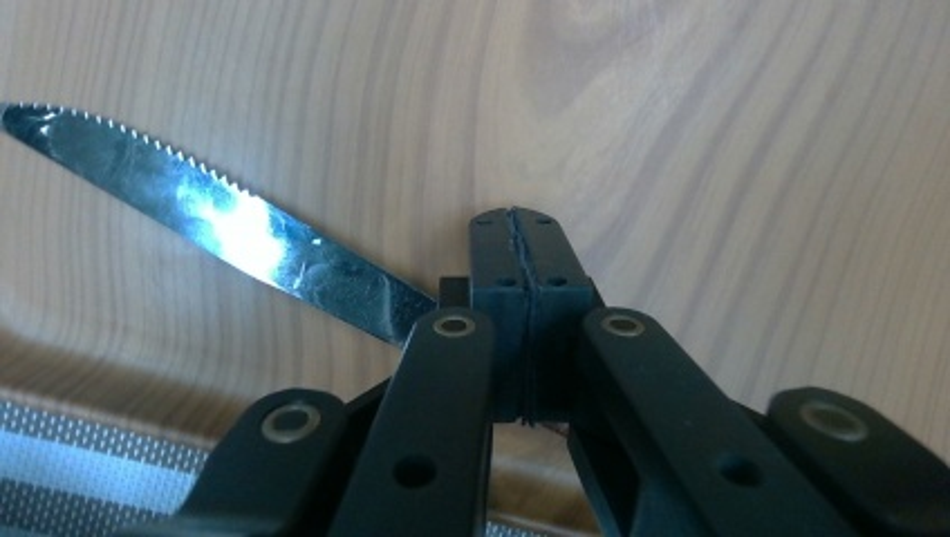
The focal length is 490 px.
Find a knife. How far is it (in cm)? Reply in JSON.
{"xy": [211, 220], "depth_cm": 10.2}
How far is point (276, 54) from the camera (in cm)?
10.0
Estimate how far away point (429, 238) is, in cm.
10.7
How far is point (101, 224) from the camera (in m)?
0.101
